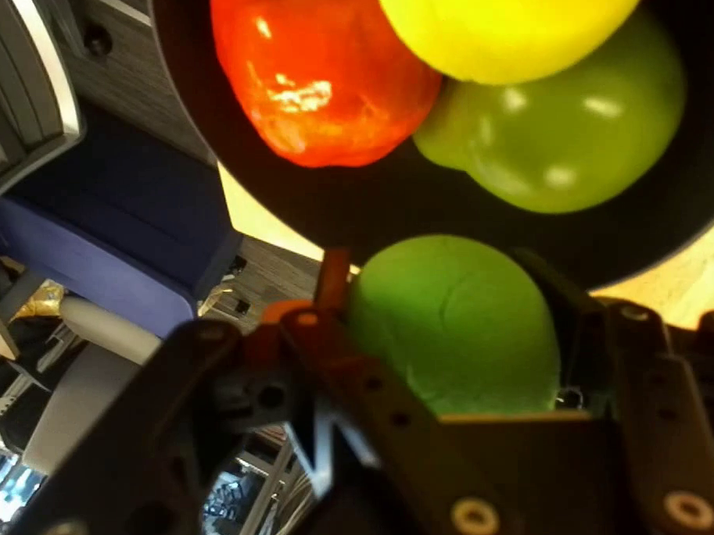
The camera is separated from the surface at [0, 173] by 1.114 meters.
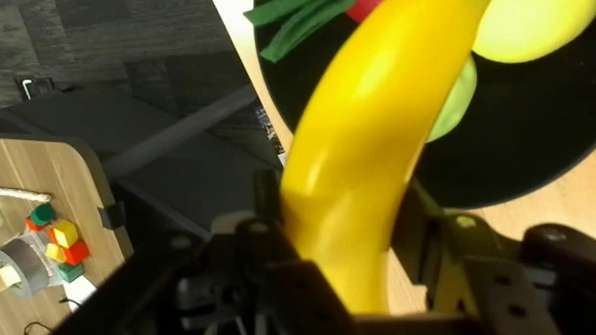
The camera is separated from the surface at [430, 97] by 0.144 meters.
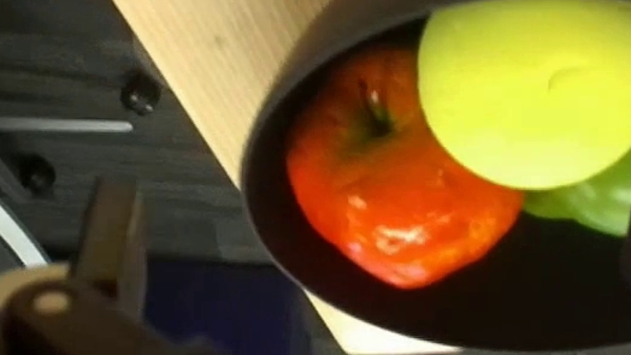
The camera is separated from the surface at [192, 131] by 1.688 meters.
